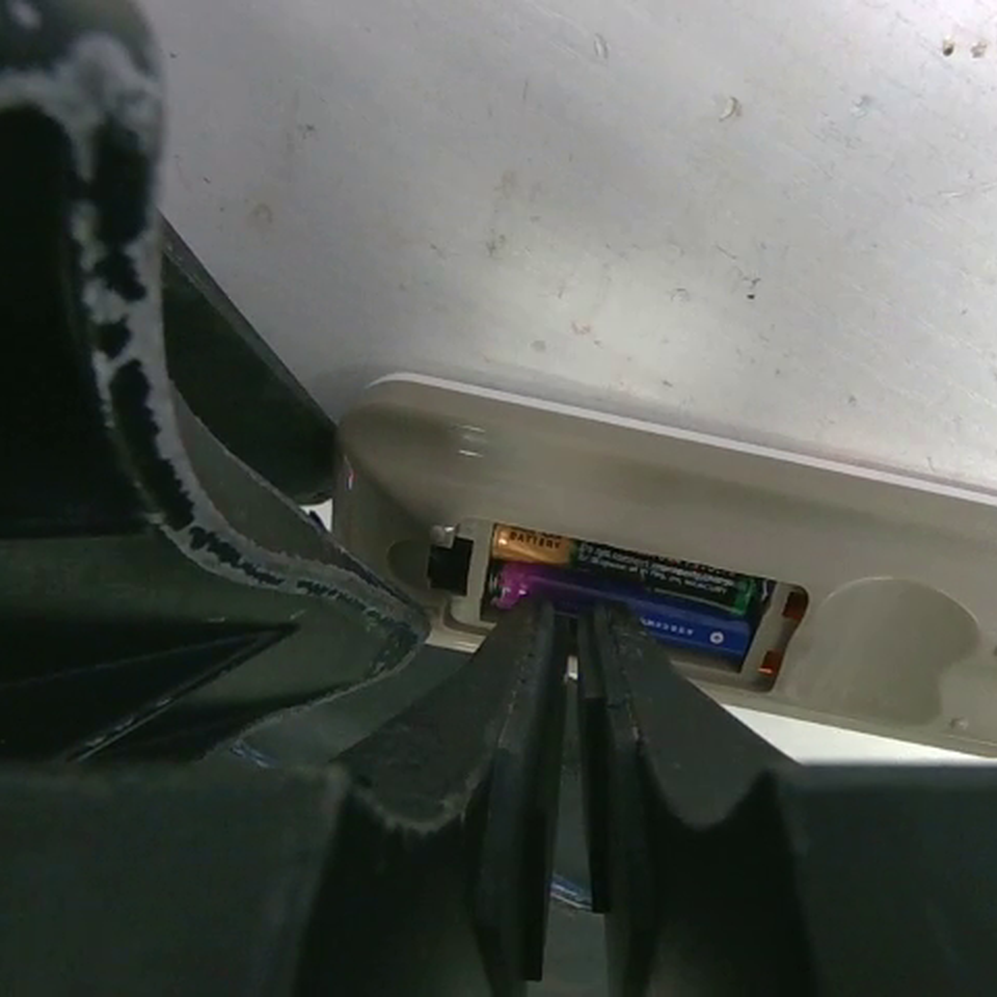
Horizontally, the gripper falls on this side of the purple-blue battery @ x=694, y=632 in the photo: left
Since the greyish-beige battery cover @ x=952, y=613 won't move, the purple-blue battery @ x=694, y=632 must go to the right in the image to meet it.
Which way the brownish-gold battery @ x=524, y=545 moves to reach the purple-blue battery @ x=694, y=632, left or right in the image: right.
